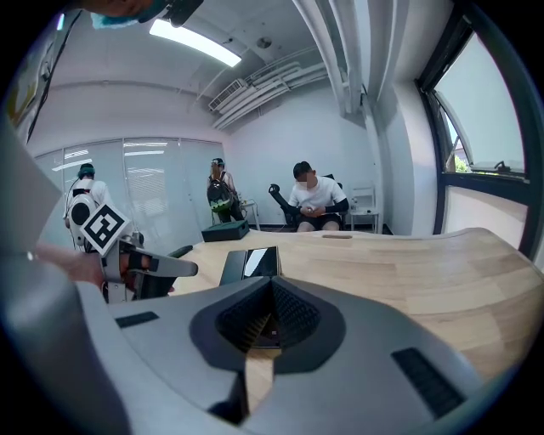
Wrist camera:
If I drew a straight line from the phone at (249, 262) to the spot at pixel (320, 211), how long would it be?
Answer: Straight line: 1037 mm.
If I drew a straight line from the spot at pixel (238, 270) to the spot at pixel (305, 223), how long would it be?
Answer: Straight line: 1109 mm.
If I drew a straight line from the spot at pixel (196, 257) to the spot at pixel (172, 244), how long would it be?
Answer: Straight line: 2283 mm.
